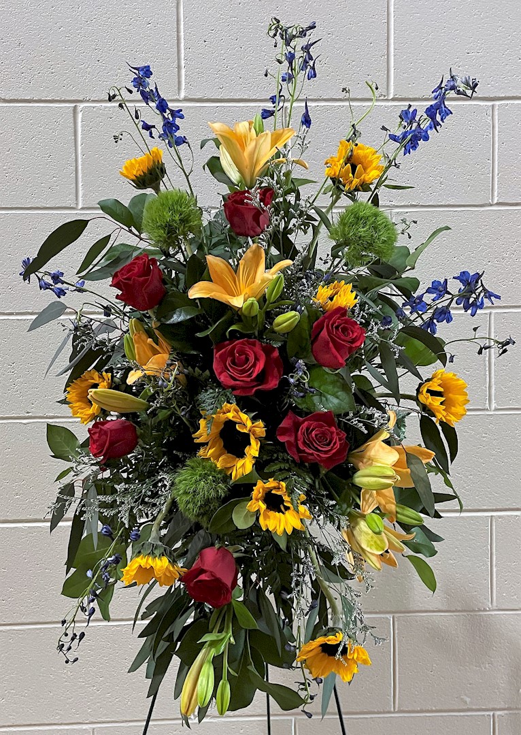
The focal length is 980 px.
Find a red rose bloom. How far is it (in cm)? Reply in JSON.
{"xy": [313, 439], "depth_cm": 132.8}
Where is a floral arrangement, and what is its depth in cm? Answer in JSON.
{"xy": [253, 394], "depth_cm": 140.7}
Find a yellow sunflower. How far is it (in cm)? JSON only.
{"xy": [230, 440], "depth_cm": 142.0}
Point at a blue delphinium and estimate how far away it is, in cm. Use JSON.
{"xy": [158, 107], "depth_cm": 149.6}
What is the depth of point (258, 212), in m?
1.41
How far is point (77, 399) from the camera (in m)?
1.51
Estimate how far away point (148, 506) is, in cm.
147.1
